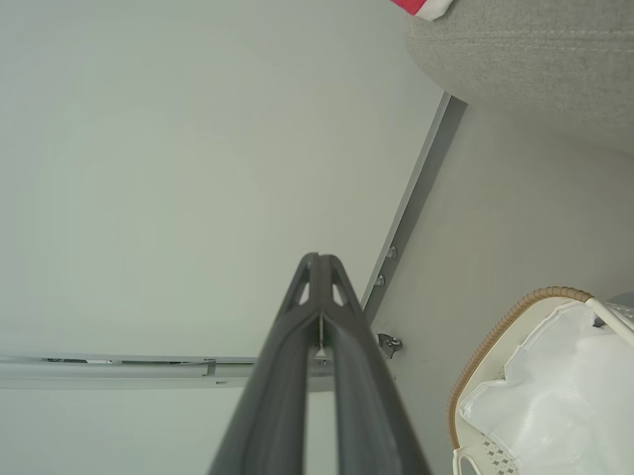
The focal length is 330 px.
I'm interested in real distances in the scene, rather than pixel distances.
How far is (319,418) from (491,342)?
58.2cm

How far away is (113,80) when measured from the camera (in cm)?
56.0

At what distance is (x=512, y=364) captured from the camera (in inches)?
16.80

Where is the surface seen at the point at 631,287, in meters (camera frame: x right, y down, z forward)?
(0.390, 0.063, 0.395)

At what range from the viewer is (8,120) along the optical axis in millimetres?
544

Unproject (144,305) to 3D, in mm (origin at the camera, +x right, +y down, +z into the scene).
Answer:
(-442, 174, 815)

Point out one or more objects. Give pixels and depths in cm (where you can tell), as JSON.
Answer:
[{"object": "clothing", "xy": [422, 6]}, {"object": "seat", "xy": [580, 66], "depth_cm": 17.8}, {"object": "basket", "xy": [514, 316], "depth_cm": 38.9}]

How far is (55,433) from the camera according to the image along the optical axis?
0.661 m

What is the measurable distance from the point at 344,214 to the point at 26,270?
0.742 metres

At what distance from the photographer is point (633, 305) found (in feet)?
1.286

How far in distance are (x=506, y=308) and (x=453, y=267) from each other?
157mm

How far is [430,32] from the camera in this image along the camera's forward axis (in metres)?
0.306

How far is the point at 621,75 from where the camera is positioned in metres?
0.159

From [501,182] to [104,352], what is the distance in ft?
3.460

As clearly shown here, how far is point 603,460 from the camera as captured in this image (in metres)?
0.351

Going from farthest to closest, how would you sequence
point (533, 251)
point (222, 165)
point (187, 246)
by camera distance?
point (187, 246), point (222, 165), point (533, 251)

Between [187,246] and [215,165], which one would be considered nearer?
[215,165]

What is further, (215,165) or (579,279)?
(215,165)
